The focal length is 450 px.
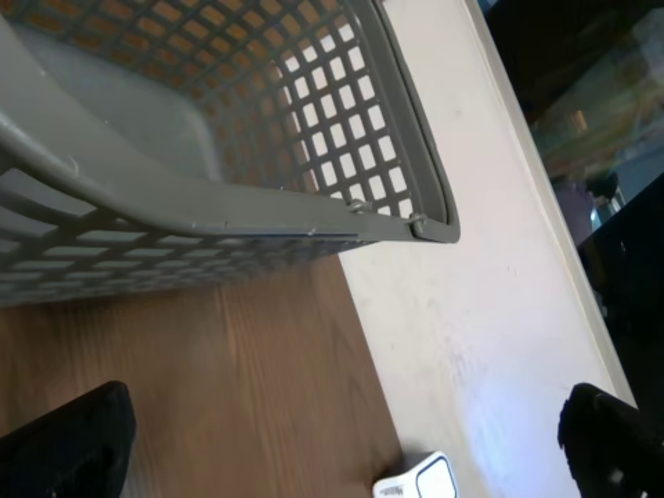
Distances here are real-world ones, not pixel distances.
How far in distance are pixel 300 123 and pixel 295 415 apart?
13.74 inches

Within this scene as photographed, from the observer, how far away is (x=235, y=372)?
495 millimetres

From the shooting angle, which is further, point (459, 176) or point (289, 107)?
point (459, 176)

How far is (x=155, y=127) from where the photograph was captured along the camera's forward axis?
1.561ft

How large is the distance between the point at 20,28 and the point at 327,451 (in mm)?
548

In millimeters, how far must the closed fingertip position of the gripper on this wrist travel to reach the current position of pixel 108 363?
340

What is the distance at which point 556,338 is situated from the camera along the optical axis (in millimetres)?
678

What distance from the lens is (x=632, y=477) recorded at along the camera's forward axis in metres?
0.073

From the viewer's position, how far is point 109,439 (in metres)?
0.094

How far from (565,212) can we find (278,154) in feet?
1.585

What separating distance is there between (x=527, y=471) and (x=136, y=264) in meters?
0.704

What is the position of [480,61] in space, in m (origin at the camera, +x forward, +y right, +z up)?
(0.721, 0.242, 0.305)

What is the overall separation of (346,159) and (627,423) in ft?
1.392

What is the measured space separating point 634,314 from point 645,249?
101 mm

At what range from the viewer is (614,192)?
2.231 feet

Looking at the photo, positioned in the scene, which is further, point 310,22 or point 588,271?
point 588,271

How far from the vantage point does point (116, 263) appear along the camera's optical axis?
220mm

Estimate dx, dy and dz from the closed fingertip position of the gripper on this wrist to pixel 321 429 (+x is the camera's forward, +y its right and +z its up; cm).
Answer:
(49.8, -1.5, -20.5)

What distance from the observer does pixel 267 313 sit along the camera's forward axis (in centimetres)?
57.8

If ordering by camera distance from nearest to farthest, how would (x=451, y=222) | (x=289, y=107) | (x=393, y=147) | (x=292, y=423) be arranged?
1. (x=451, y=222)
2. (x=393, y=147)
3. (x=289, y=107)
4. (x=292, y=423)

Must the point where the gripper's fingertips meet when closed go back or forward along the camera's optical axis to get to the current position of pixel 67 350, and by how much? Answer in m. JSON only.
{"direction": "forward", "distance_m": 0.254}

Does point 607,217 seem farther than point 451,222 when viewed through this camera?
Yes

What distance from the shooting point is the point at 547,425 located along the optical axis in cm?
68.3

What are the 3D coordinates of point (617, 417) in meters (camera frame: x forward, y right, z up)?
(0.076, 0.050, -0.029)

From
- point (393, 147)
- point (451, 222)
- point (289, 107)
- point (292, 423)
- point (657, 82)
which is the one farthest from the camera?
point (657, 82)

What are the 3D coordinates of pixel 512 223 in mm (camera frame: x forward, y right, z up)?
(703, 286, 41)

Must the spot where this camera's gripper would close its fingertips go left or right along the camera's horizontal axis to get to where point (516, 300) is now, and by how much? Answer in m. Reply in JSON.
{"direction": "right", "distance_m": 0.290}
